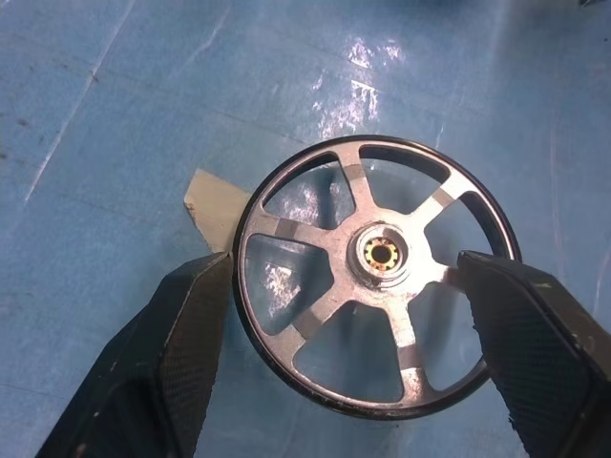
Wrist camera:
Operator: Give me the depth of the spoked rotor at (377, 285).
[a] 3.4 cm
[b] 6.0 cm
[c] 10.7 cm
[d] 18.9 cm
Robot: c
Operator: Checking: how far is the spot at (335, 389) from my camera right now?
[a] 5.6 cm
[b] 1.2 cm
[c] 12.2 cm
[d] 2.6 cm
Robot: c
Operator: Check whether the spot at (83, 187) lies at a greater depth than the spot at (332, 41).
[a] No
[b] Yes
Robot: a
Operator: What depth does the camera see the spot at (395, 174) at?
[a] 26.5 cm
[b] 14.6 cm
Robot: b
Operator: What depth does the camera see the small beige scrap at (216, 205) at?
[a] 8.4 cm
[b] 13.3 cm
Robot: b
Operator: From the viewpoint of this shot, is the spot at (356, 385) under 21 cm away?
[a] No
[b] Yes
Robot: b
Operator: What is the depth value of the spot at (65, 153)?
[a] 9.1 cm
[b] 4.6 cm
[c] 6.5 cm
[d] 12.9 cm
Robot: d
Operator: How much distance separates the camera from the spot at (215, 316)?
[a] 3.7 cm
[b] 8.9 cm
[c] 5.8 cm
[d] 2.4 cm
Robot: b
